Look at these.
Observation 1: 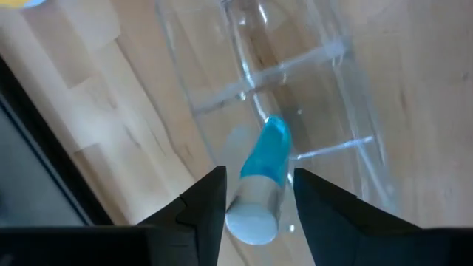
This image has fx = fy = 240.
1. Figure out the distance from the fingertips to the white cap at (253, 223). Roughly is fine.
Approximately 3 cm
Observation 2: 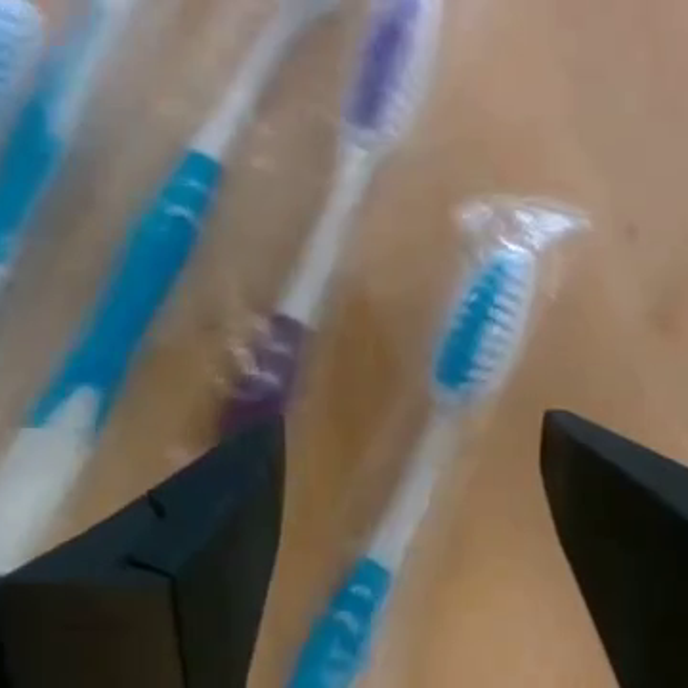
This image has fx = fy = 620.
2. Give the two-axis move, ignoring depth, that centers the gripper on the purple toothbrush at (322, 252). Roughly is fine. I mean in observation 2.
Left: 2 cm, up: 3 cm
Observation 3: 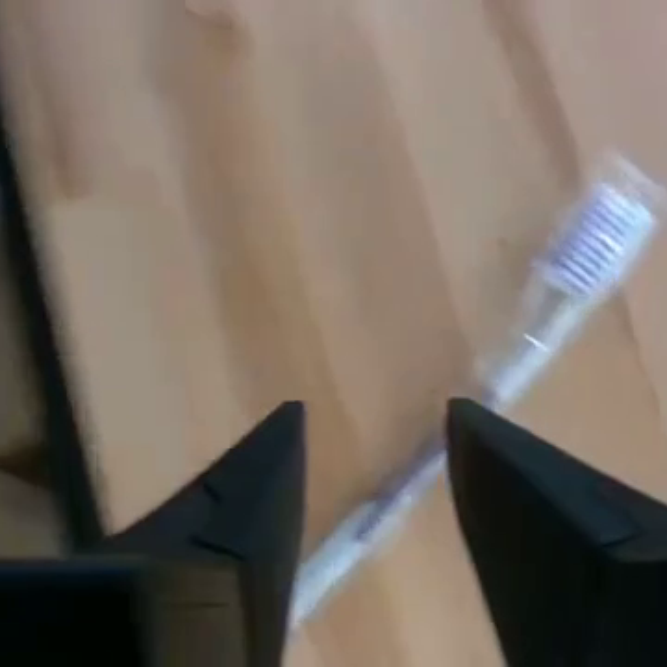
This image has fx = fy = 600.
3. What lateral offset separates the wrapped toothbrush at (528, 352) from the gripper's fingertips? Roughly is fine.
Right: 5 cm
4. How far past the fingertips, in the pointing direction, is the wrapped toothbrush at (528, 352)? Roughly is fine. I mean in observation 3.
Approximately 7 cm
